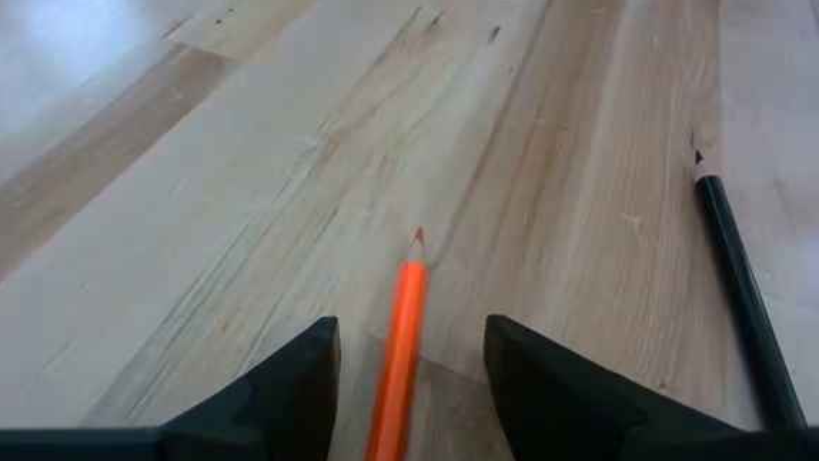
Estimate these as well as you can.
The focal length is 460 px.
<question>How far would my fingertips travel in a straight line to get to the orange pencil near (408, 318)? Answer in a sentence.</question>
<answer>The orange pencil near (408, 318) lies roughly 0.5 cm from the fingertips.</answer>
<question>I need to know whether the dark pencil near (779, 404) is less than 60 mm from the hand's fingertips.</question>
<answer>nope</answer>
